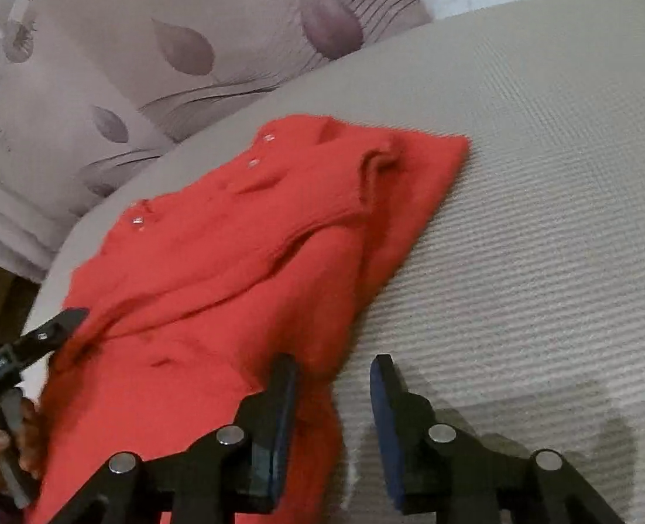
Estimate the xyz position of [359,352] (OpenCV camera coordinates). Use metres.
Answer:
(0.015, 0.036, 0.140)

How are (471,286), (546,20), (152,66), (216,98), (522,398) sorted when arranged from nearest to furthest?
(522,398) → (471,286) → (546,20) → (152,66) → (216,98)

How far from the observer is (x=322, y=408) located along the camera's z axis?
5.11 inches

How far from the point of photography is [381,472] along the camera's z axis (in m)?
0.108

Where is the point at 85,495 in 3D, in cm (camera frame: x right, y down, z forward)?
(-5.1, 4.9, 5.2)

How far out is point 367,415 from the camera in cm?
12.3

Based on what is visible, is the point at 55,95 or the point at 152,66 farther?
the point at 55,95

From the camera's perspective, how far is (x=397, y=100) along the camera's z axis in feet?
0.730

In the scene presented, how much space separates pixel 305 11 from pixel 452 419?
1.152 ft

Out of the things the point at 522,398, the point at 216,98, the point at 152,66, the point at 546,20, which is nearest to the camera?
the point at 522,398

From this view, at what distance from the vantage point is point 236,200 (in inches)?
8.32

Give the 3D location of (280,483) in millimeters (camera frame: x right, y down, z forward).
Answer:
(-10, 50, 71)

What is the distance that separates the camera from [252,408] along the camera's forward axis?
0.300 ft

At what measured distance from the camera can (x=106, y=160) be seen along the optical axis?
1.721ft

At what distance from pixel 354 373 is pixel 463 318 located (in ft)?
0.153

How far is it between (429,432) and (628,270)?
0.302ft

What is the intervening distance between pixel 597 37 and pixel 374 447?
0.275 m

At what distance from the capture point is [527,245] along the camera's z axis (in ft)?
0.403

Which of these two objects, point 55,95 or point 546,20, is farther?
point 55,95

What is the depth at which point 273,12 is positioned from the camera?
288 millimetres

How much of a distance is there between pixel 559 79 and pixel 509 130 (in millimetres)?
56

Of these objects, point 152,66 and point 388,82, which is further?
point 152,66

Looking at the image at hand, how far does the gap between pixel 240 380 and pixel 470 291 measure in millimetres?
106
